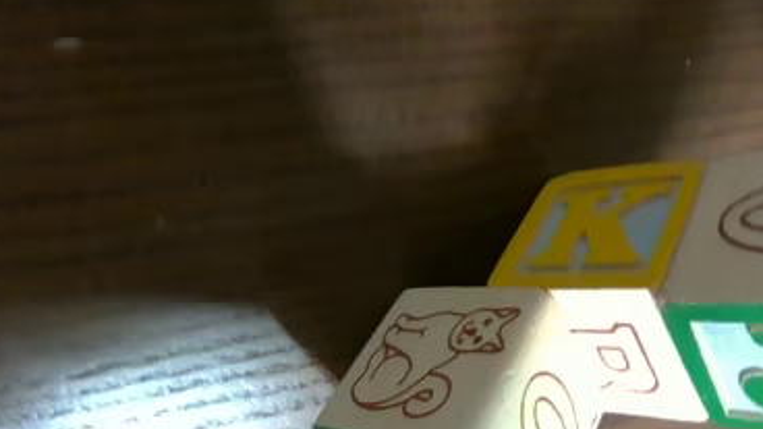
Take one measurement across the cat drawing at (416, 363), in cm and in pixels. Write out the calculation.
Real span: about 2.1 cm
Edges: (369, 408), (475, 309)
Span in the image = sqrt((475 - 369)^2 + (408 - 309)^2) = 145 px
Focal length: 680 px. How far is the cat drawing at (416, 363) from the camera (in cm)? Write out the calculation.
Depth = focal length * real span / span in the image = 680 * 2.1 / 145 = 9.8 cm
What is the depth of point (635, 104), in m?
0.128
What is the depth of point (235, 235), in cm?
10.6
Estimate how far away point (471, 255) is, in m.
0.125
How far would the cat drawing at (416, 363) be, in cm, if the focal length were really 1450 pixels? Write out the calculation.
Depth = focal length * real span / span in the image = 1450 * 2.1 / 145 = 21.0 cm
